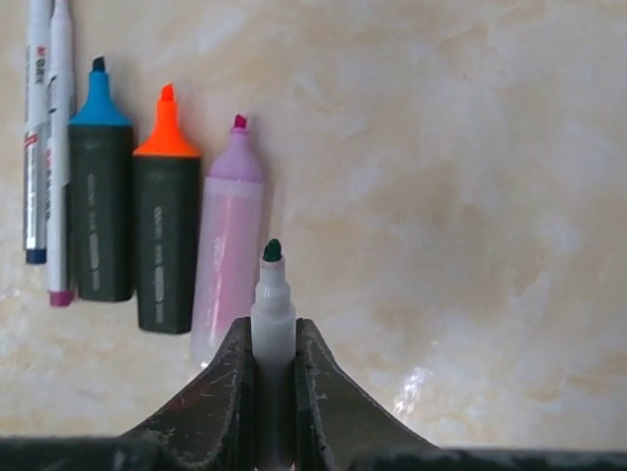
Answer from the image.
would the highlighter located at (165, 158) be more than 1 centimeter across
A. Yes
B. No
A
How far into the scene is the highlighter located at (165, 158), counting from the camera?
A. 21.5 centimeters
B. 11.0 centimeters
A
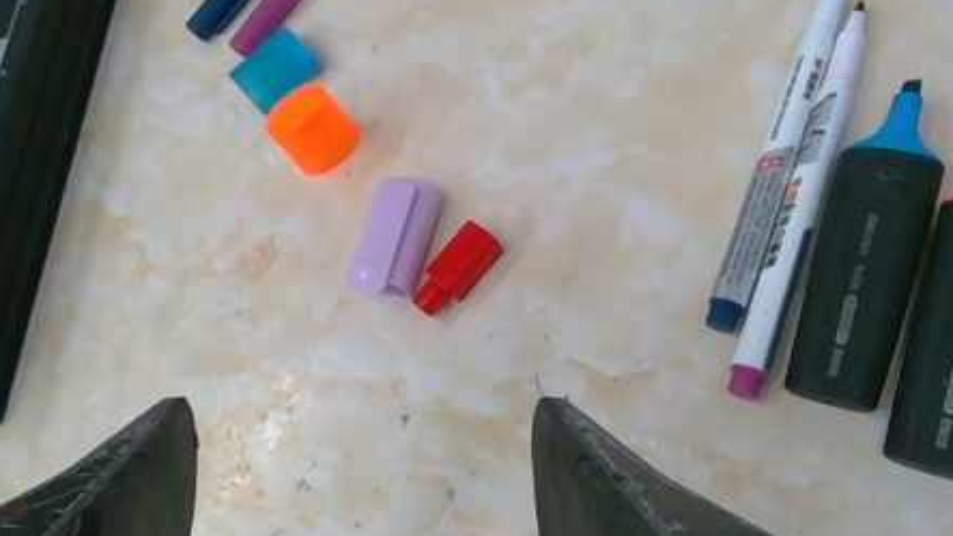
How far into the scene is the red cap located at (467, 255), counting from the camera?
A. 30.6 centimeters
B. 16.7 centimeters
A
